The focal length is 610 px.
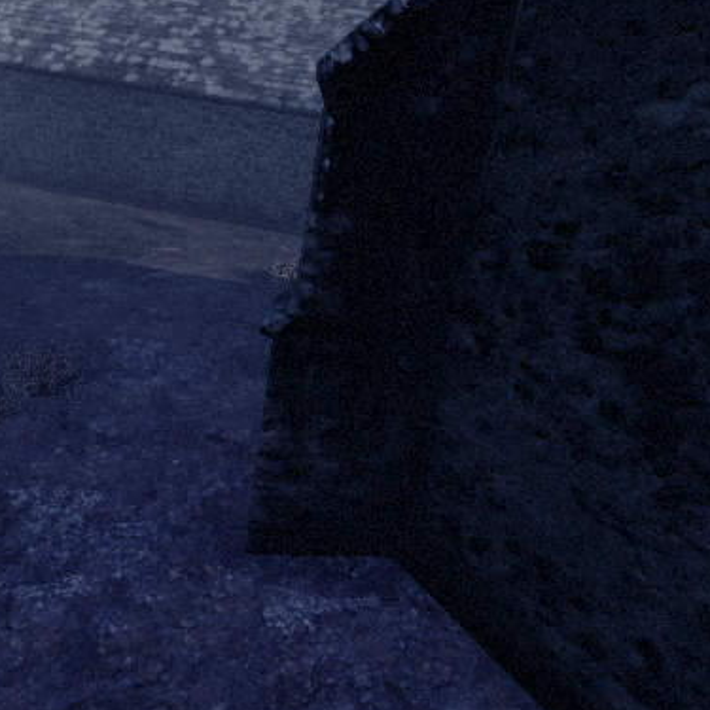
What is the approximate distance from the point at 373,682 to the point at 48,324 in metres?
6.95

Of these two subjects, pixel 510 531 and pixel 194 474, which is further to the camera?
pixel 194 474

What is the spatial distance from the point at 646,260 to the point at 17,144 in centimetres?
1785

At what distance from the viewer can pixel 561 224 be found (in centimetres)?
368

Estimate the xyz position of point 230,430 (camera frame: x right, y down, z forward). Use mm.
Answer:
(-1460, 868, 7129)

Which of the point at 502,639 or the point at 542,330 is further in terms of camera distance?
the point at 502,639

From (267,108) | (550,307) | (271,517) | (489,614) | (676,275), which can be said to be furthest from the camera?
(267,108)

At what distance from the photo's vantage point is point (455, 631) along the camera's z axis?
507cm

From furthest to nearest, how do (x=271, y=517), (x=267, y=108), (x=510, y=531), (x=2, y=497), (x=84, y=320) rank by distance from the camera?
1. (x=267, y=108)
2. (x=84, y=320)
3. (x=2, y=497)
4. (x=271, y=517)
5. (x=510, y=531)

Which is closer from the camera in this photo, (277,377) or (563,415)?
(563,415)

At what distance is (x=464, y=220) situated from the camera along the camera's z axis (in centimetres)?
426

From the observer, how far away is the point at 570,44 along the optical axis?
3.41 m

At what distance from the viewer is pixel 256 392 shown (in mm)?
7965

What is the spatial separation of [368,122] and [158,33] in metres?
14.6

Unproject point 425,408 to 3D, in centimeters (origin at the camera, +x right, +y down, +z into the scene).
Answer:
(57, 42, 496)

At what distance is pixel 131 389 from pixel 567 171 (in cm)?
595

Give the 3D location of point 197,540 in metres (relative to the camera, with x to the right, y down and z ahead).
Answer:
(-1.42, 1.66, 5.56)

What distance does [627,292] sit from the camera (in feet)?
11.3

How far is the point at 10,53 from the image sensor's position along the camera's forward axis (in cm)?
1544

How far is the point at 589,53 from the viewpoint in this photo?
333cm

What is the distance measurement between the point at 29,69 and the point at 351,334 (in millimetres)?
15384

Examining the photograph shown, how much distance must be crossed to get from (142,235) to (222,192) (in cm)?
334

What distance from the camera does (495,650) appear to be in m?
4.84
